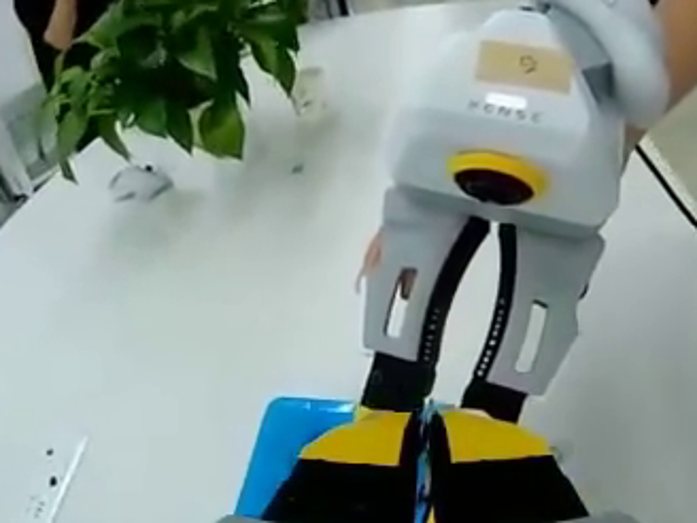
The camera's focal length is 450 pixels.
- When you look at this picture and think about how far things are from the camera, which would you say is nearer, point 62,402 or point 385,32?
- point 62,402
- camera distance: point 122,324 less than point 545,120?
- no
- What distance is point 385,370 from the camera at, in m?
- around 0.164 metres
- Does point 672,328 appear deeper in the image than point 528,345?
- yes
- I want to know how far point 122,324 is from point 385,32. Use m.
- around 1.067 metres
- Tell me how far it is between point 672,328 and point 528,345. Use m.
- around 0.223 metres
